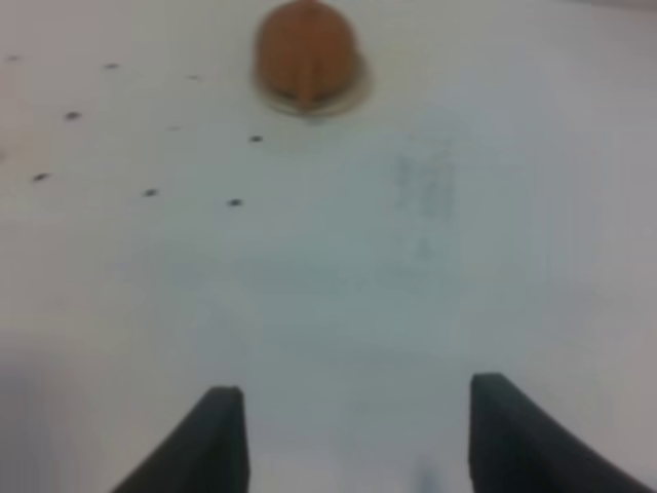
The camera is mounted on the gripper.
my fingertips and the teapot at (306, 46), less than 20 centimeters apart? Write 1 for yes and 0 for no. 0
